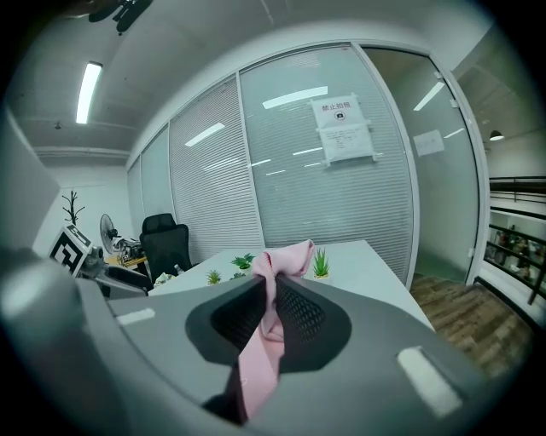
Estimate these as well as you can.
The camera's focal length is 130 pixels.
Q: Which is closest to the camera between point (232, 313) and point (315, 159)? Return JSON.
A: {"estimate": "point (232, 313)"}
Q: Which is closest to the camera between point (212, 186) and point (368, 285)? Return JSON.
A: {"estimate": "point (368, 285)"}
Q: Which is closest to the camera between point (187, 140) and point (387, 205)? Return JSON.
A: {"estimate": "point (387, 205)"}
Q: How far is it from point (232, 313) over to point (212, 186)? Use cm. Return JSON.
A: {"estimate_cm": 118.0}
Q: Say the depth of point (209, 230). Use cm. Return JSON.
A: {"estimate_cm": 115.5}
